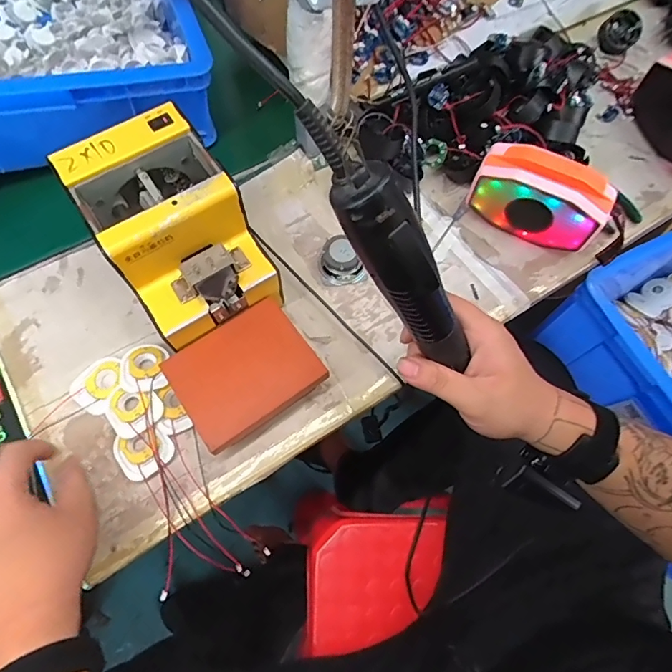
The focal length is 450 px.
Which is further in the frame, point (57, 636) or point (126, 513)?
point (126, 513)

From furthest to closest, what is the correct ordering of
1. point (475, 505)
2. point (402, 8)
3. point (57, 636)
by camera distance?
point (402, 8)
point (475, 505)
point (57, 636)

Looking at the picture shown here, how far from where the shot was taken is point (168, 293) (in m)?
0.423

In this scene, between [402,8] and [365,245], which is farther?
[402,8]

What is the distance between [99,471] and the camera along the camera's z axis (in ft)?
1.439

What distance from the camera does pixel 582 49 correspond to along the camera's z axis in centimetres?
58.3

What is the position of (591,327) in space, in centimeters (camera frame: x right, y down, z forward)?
(31.7, -1.1, 56.0)

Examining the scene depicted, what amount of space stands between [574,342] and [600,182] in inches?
8.25

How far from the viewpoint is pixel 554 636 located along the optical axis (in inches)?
15.14

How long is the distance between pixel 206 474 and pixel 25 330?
10.33 inches

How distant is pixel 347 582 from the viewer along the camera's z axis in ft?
1.897

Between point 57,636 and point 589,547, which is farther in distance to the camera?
point 589,547

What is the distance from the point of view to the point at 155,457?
425mm

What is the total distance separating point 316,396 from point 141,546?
21.1 centimetres

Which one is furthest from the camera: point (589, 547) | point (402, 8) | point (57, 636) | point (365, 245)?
point (402, 8)

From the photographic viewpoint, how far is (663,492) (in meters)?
0.340

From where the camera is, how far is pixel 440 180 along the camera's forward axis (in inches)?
22.47

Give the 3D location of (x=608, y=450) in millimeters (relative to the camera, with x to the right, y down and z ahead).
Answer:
(208, 87, 343)

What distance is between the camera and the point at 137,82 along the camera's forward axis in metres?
0.498

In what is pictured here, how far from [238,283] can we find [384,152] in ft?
0.837

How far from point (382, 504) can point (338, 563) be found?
215mm

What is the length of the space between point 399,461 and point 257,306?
0.413 m

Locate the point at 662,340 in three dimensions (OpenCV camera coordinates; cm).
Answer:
(51.0, 0.7, 70.5)
